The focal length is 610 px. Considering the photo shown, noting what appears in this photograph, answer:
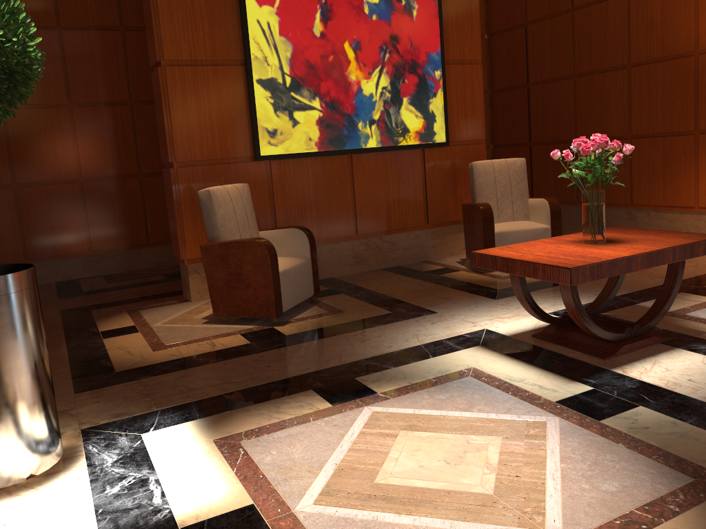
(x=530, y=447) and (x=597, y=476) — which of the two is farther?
(x=530, y=447)

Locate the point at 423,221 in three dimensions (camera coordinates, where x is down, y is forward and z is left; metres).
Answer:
(-0.19, 6.07, -0.70)

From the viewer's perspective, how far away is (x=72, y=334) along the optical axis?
4.38 m

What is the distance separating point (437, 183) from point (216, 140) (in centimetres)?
225

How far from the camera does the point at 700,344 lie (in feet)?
10.4

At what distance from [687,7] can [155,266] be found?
250 inches

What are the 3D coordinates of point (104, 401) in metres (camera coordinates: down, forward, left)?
(0.81, 3.04, 1.24)

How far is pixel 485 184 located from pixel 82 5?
181 inches

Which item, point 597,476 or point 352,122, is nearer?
point 597,476

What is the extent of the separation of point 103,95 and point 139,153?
0.72 metres

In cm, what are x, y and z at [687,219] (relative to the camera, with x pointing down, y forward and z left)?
(-22, 659, -361)

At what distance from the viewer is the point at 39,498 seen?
7.12ft

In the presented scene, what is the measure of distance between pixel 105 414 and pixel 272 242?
7.11ft

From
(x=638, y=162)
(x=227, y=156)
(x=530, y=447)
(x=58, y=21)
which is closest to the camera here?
(x=530, y=447)

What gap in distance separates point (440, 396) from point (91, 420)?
1611 mm

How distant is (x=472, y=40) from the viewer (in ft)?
20.1

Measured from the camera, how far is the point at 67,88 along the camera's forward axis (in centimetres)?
649

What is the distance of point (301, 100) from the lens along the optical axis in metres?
5.30

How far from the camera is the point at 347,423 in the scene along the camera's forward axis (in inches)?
102

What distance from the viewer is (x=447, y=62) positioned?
605 centimetres

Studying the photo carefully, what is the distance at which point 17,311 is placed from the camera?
227cm

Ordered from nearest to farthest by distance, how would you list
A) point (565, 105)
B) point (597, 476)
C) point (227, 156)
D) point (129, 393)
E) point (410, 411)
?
1. point (597, 476)
2. point (410, 411)
3. point (129, 393)
4. point (227, 156)
5. point (565, 105)

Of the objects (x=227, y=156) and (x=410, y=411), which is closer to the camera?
(x=410, y=411)
